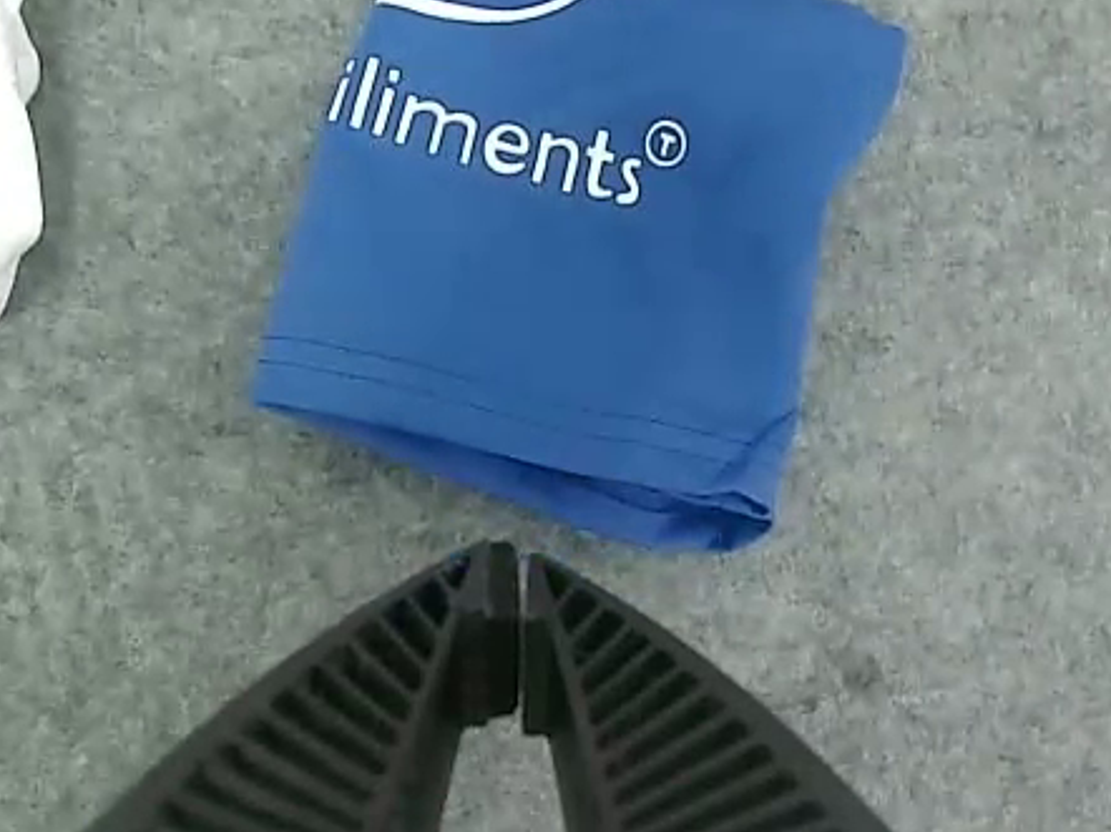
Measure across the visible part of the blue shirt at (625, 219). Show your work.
True size ≈ 13.2 cm
Opposite edges: (326, 109), (812, 289)
Size in the image = √((812 - 326)² + (289 - 109)²) = 518 px
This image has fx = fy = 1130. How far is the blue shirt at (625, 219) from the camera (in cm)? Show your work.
Distance = focal length × true size / size in the image = 1130 × 13.2 / 518 = 28.8 cm
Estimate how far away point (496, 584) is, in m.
0.129
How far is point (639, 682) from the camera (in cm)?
11.1
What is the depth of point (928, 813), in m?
0.320
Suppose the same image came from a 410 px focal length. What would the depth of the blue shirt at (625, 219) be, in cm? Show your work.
Distance = focal length × true size / size in the image = 410 × 13.2 / 518 = 10.4 cm
